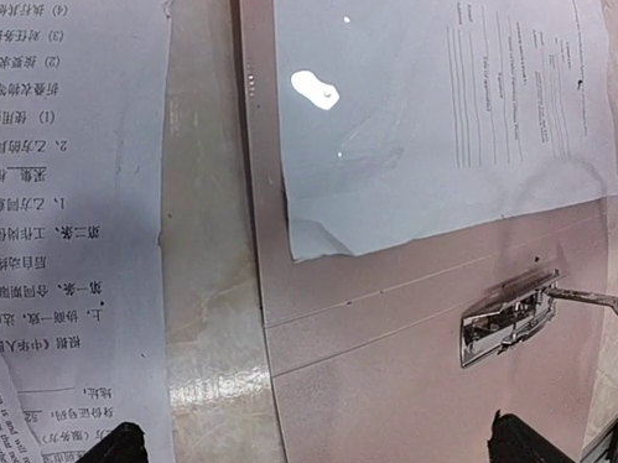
- How far from the camera would you say pixel (259, 202) is, in centimeters? A rough figure will do.
= 15
- What depth would a depth sensor at the camera report for pixel (337, 161), in centimeters? A rough figure will do.
= 16
- Depth reading at pixel (92, 426), in centimeters? A rough figure will do.
= 13
- How long would a straight line from pixel (92, 426) to pixel (551, 269) be, in centimeters? A rough figure will do.
= 27
